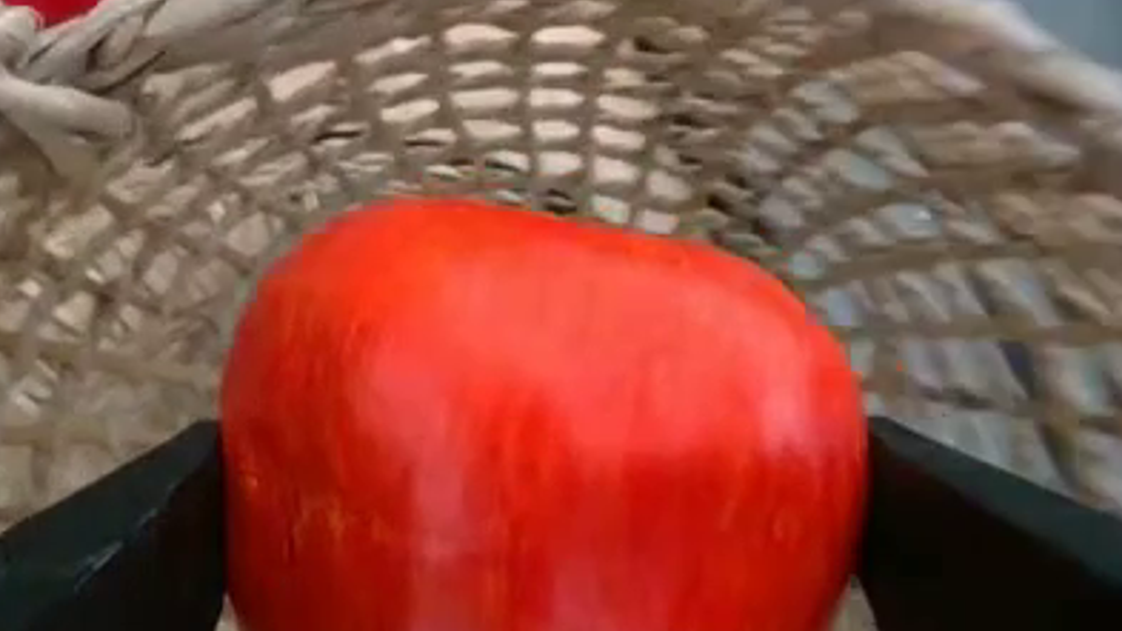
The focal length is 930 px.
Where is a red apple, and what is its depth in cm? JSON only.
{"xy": [541, 495], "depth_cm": 8.1}
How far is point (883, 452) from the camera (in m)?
0.095
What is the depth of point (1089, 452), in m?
0.249
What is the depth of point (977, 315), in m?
0.277
